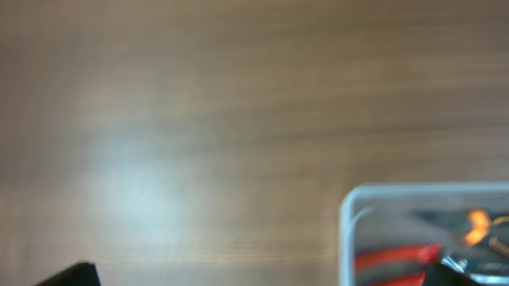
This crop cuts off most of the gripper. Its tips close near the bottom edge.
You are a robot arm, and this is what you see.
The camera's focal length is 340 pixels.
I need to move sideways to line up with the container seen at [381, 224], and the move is fourteen centimetres to the right.
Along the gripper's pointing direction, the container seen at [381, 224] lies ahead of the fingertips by twenty-five centimetres.
